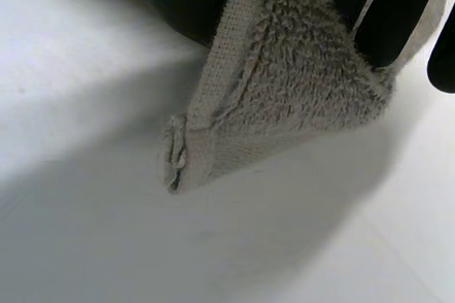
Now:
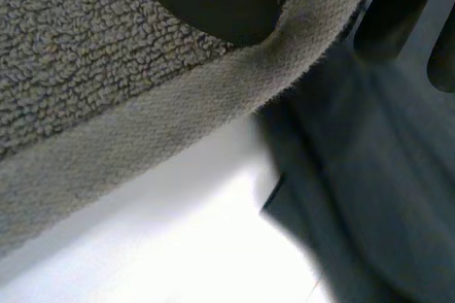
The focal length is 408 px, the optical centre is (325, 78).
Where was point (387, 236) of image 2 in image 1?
out of view
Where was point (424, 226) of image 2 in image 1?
out of view
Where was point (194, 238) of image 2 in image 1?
out of view
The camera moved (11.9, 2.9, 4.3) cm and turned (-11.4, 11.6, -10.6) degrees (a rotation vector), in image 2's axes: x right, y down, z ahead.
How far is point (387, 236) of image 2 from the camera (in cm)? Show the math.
In image 1: out of view, so can't triangulate
Estimated depth ≈ 19.4 cm
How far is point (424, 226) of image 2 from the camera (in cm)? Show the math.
In image 1: out of view, so can't triangulate
Estimated depth ≈ 19.7 cm
